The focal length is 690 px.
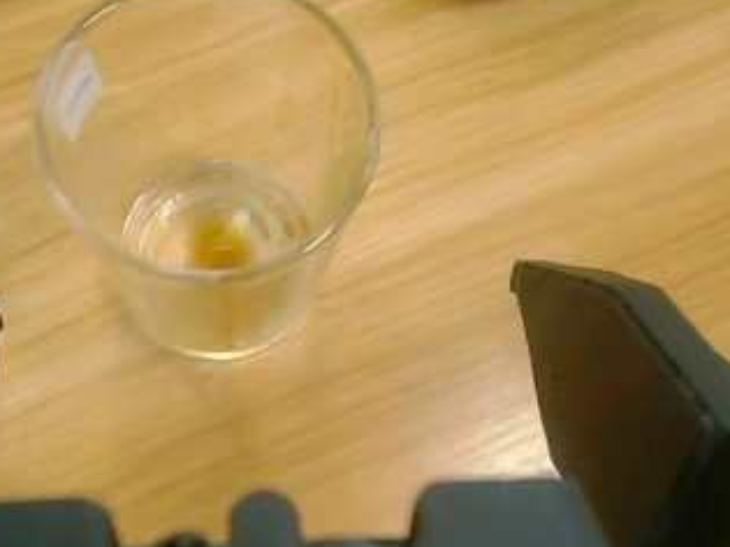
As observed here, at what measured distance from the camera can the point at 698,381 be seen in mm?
84

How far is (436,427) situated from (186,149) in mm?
118

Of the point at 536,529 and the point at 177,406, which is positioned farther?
the point at 177,406

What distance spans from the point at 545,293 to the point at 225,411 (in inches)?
4.74

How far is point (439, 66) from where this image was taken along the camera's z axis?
25.9 cm

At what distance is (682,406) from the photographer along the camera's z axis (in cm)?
8.2

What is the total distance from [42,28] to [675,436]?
0.24 metres

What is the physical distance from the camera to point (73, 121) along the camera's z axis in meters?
0.16

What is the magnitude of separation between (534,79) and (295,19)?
0.13 metres

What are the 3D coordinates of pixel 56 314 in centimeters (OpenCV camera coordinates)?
(-9.7, 1.2, 20.5)

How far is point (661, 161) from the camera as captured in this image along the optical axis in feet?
0.85

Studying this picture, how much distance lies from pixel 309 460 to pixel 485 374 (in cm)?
6.2

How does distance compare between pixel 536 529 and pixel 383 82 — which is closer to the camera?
pixel 536 529

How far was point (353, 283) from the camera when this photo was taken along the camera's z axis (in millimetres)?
226

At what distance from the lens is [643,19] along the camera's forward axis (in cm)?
28.0

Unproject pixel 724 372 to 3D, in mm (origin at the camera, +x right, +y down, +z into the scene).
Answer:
(41, 12, 87)

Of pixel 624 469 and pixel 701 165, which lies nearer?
pixel 624 469

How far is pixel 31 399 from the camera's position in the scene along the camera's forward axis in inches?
7.69

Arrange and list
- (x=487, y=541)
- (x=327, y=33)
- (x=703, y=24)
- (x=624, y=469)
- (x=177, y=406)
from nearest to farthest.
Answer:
(x=487, y=541) → (x=624, y=469) → (x=327, y=33) → (x=177, y=406) → (x=703, y=24)

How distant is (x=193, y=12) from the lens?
6.45 inches

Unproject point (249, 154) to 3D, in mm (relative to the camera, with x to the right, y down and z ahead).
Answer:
(-37, -38, 225)

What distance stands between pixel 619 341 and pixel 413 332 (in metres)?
0.13

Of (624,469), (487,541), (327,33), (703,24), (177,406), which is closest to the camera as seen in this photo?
(487,541)
